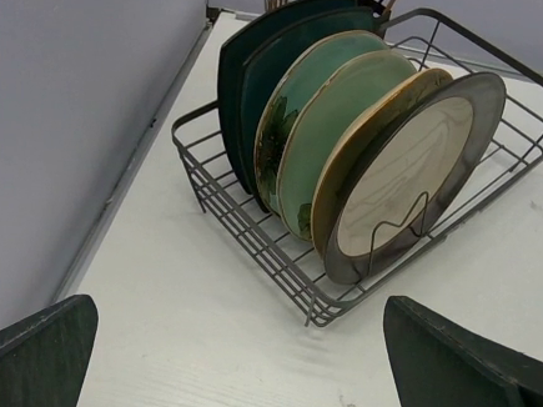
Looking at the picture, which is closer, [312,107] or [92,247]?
[312,107]

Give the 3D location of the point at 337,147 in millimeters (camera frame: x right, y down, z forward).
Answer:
(51, -42, 385)

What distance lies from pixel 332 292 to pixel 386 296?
0.185 ft

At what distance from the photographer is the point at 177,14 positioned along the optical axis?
69.7cm

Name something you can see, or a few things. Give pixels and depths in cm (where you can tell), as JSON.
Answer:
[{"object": "rack", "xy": [513, 74]}, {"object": "beige dark-rimmed plate", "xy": [413, 182], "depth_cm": 45.6}]

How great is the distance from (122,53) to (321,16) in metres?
0.230

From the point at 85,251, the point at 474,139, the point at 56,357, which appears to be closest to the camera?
the point at 56,357

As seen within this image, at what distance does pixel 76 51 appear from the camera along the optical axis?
1.502 feet

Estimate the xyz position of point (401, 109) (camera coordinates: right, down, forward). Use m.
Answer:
(0.102, -0.073, 0.394)

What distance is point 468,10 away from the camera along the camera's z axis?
2.441 feet

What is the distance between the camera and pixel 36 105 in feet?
1.355

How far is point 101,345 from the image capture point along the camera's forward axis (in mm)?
447

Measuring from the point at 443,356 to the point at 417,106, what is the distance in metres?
0.299

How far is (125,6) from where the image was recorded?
53.9 cm

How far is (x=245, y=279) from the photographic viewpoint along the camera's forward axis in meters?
0.503

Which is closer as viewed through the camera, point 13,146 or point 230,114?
point 13,146

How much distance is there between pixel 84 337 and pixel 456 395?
9.9 cm

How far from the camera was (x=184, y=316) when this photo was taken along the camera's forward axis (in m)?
0.472
